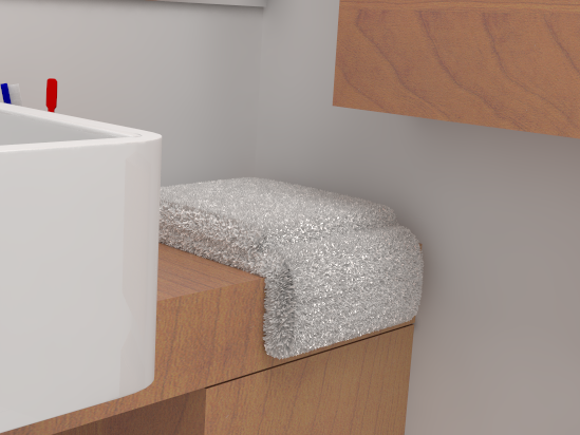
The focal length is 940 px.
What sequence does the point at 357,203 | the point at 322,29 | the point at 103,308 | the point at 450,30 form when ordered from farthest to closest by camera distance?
1. the point at 322,29
2. the point at 357,203
3. the point at 450,30
4. the point at 103,308

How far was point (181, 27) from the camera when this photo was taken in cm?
145

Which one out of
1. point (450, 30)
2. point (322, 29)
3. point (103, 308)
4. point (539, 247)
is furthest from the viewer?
point (322, 29)

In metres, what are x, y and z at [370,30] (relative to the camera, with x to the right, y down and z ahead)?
(0.10, -0.24, 1.22)

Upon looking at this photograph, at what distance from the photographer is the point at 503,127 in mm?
1102

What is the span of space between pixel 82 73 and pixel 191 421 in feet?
1.73

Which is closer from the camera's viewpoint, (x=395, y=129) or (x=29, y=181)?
(x=29, y=181)

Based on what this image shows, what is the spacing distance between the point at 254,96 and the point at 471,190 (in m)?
0.44

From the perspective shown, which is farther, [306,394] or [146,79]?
[146,79]

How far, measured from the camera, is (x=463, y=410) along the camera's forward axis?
4.54 ft

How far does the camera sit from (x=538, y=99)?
1.07m

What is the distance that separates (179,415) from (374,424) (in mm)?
355

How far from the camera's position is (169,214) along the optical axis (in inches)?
50.7

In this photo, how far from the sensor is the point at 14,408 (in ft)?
2.32

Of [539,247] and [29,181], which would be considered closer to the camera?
[29,181]

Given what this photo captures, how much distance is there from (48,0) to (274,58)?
427 millimetres

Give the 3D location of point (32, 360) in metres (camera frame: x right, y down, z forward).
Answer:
(-0.20, 0.11, 0.71)

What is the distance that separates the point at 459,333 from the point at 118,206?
76 cm

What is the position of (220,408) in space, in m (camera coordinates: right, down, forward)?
(-0.09, 0.23, 1.15)

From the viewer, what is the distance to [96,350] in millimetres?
756

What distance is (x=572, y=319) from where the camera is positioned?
4.11 ft

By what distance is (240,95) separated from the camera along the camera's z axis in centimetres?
157

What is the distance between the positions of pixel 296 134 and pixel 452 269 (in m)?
0.36
